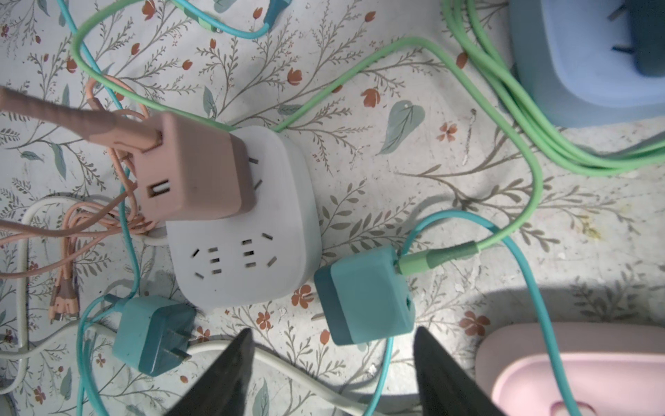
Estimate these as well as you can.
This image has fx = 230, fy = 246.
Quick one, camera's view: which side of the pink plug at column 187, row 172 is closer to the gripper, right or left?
right
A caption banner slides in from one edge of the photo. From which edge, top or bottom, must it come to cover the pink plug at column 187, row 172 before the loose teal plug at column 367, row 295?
top
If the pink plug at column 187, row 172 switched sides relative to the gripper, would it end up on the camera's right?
yes
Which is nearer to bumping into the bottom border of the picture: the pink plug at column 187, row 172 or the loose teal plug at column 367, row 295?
the loose teal plug
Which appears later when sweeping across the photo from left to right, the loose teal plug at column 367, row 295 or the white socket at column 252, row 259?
the loose teal plug
